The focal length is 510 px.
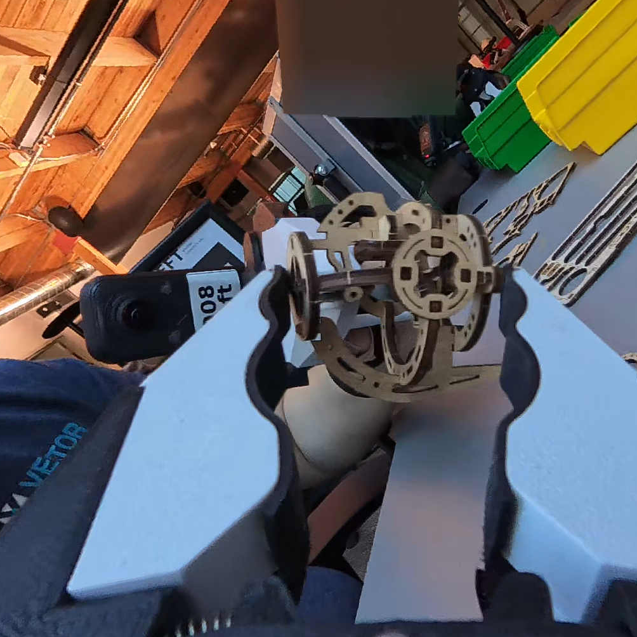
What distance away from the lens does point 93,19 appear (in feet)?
12.79

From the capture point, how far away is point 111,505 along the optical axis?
0.08 m

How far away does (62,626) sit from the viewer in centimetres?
6.3

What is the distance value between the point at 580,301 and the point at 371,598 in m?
0.23

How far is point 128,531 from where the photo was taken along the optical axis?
7.2 centimetres

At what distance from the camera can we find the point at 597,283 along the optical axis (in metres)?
0.32

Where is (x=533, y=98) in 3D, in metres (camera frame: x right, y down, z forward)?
(0.294, -0.299, 0.646)

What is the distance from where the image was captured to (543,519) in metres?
0.06

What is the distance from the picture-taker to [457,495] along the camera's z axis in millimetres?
289

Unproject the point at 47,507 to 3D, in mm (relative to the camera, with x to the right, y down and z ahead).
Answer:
(-36, 26, 78)

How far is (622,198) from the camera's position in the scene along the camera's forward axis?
14.71 inches

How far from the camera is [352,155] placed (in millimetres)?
845

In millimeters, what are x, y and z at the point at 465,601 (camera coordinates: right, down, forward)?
(68, 128, 225)
